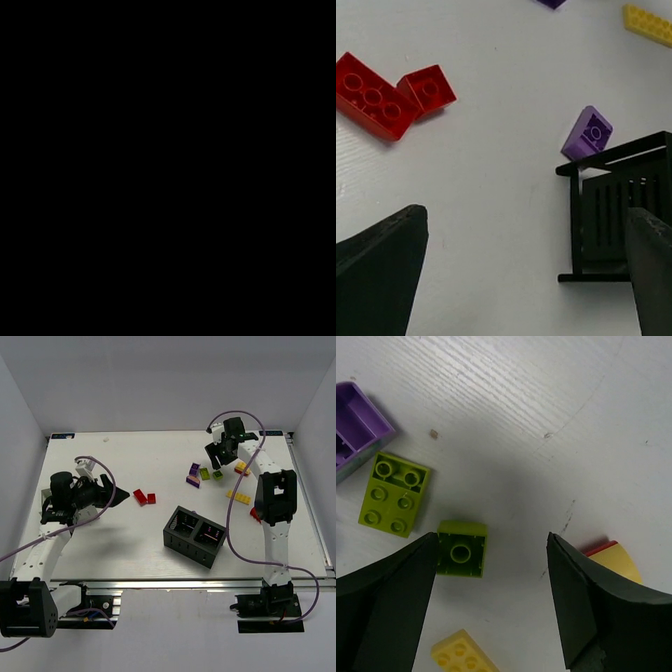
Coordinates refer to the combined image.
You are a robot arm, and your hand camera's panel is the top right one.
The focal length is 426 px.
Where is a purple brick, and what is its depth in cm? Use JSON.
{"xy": [588, 132], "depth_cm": 42.4}
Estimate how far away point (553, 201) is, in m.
0.401
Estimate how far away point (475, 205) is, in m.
0.352
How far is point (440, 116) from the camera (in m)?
0.351
